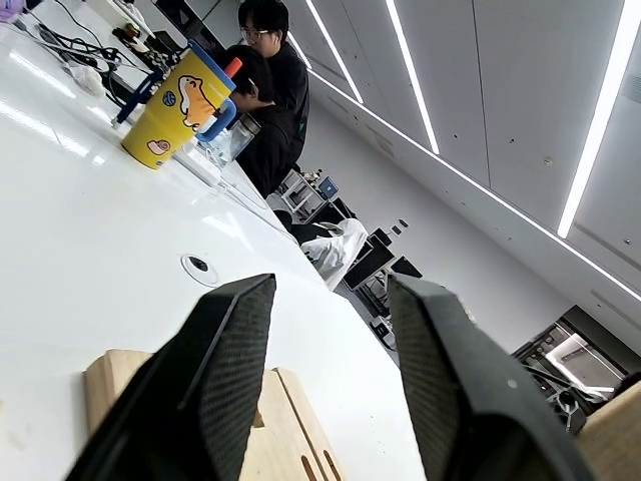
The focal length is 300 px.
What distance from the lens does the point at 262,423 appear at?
258 millimetres

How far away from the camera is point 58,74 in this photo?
0.524m

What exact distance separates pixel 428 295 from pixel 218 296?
0.050m

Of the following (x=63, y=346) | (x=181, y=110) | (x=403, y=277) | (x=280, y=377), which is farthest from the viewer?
(x=181, y=110)

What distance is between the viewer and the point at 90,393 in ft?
0.620

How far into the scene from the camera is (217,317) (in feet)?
0.220

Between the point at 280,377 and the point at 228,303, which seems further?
the point at 280,377

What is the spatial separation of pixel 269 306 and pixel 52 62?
75.8 centimetres

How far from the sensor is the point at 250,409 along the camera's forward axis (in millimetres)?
78

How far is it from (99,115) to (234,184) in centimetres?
43.8

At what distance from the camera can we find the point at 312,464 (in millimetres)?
272

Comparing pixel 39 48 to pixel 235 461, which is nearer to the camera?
pixel 235 461

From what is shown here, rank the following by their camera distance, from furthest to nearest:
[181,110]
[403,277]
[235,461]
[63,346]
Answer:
1. [181,110]
2. [63,346]
3. [403,277]
4. [235,461]

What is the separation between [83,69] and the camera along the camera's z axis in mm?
577

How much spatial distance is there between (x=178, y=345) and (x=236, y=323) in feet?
0.042

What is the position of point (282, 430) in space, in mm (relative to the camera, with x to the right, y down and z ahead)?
(-39, 150, 273)

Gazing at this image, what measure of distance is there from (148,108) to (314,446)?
55.7 centimetres

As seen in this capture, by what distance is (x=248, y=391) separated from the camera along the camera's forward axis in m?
0.076

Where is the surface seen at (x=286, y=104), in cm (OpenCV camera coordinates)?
(-19.5, -76.9, 147.9)

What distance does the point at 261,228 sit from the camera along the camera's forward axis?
0.815 metres

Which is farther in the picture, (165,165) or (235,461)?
(165,165)

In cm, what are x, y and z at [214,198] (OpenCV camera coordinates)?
(-25.8, -14.7, 69.8)

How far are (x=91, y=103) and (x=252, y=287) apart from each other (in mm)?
681
